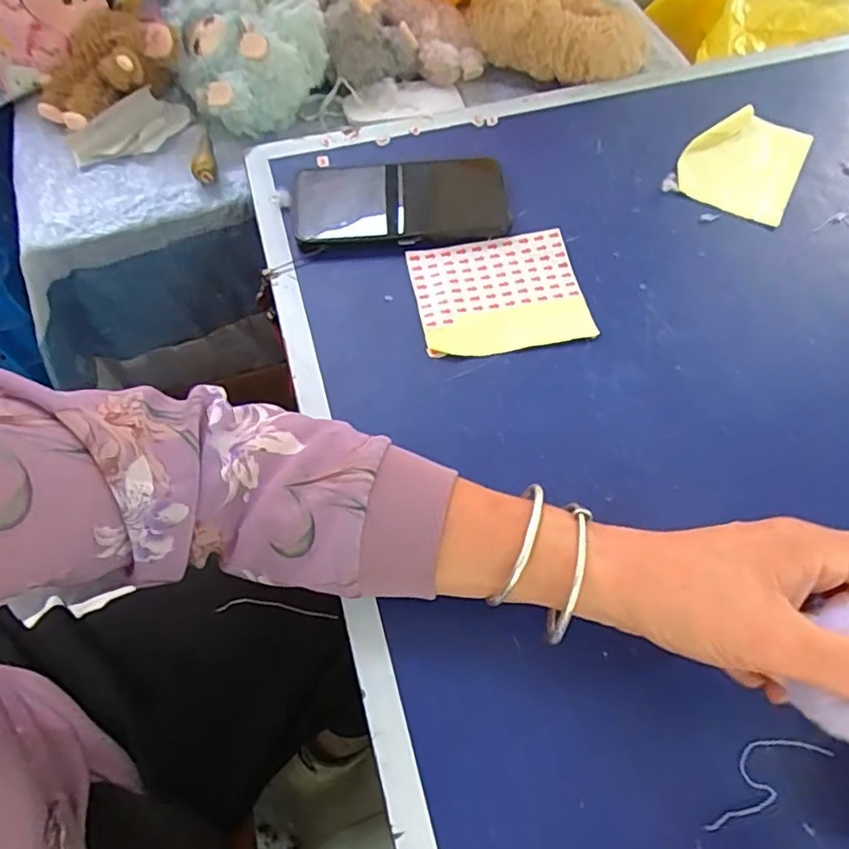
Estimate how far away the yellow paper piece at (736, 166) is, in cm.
50.0
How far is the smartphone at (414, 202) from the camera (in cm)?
47.8
